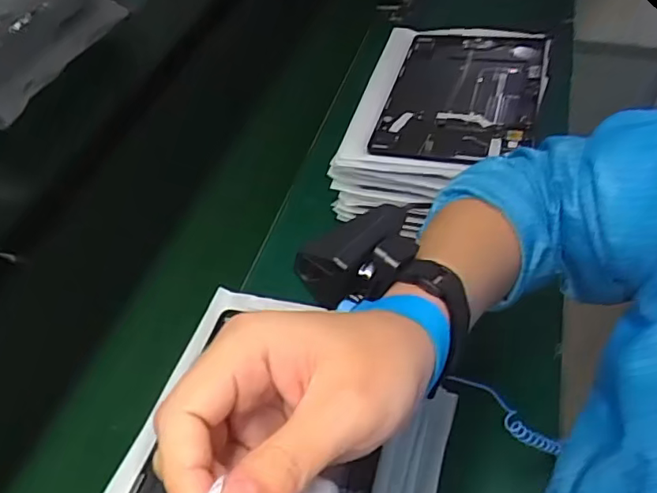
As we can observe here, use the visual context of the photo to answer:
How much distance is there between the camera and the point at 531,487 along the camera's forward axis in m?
0.48

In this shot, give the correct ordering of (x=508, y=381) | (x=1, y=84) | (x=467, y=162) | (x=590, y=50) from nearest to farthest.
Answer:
(x=467, y=162), (x=508, y=381), (x=1, y=84), (x=590, y=50)

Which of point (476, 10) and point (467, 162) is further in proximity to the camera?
point (476, 10)

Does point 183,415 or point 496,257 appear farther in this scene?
point 496,257

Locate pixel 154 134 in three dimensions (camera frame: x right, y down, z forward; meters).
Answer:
(-0.496, -0.318, 1.619)

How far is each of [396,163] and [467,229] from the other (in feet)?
0.87

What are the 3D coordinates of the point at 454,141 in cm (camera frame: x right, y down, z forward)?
(13.5, -11.3, 61.2)

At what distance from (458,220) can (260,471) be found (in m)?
0.23

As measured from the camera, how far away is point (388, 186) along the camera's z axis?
2.091 ft

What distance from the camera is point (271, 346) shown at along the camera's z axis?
0.21 meters

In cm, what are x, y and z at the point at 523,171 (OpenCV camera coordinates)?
(13.7, -5.3, 40.2)

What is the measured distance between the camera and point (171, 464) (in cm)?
18.1

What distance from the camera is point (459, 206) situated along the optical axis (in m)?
0.38

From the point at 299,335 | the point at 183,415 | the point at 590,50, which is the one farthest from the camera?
the point at 590,50

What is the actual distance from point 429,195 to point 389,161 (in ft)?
0.19

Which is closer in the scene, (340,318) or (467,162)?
(340,318)

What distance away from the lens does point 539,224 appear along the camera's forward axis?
1.217 ft

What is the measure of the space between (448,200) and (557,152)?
0.08m

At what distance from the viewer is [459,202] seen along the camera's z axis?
37.8cm

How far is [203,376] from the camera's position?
19.7cm

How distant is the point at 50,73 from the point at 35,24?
0.09m

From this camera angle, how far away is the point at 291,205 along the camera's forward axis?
711mm

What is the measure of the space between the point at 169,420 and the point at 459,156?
46.8 cm
